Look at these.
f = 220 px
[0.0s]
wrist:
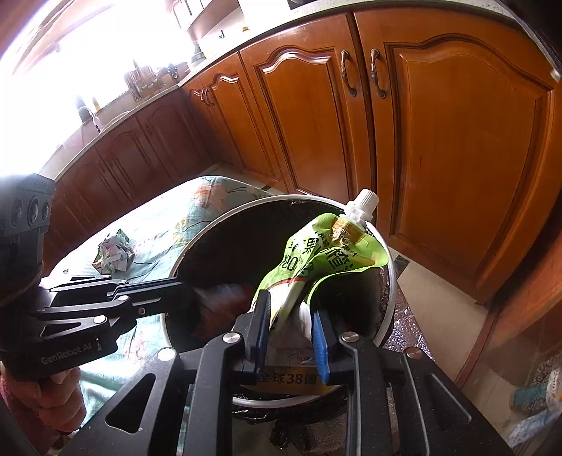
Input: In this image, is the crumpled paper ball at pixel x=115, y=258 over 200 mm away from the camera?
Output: Yep.
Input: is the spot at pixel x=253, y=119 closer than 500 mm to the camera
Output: Nope.
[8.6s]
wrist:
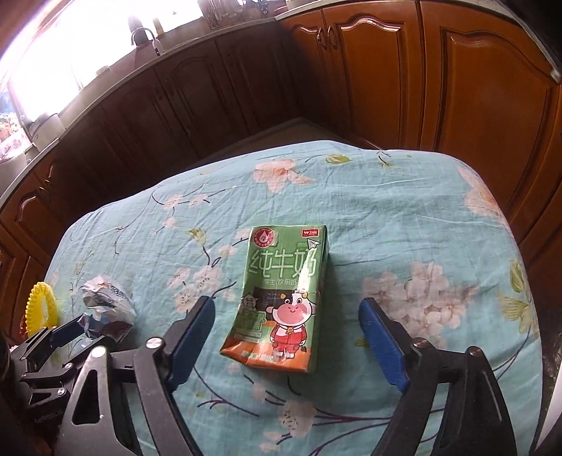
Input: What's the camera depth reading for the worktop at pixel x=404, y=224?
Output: About 138 mm.
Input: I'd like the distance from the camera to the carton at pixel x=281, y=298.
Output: About 102 mm.
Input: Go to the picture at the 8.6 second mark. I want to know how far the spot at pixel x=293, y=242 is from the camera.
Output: About 117 mm.
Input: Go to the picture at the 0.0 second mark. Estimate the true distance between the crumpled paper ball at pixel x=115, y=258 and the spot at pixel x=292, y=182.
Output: About 705 mm.
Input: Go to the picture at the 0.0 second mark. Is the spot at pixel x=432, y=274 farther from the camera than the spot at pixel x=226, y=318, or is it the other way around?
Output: The spot at pixel x=432, y=274.
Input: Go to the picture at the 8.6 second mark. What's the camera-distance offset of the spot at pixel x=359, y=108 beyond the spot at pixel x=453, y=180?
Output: About 546 mm.
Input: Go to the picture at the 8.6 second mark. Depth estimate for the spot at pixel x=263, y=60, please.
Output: About 829 mm.
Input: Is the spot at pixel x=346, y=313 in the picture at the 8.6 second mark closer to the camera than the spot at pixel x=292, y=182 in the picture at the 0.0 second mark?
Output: Yep.
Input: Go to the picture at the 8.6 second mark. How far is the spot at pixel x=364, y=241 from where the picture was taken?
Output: About 139 mm.
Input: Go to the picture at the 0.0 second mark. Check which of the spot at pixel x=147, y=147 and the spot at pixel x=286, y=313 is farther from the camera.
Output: The spot at pixel x=147, y=147.
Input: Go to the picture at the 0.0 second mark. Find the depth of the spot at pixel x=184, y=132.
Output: About 1199 mm.
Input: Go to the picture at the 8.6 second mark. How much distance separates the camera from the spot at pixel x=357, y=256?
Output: About 134 mm.
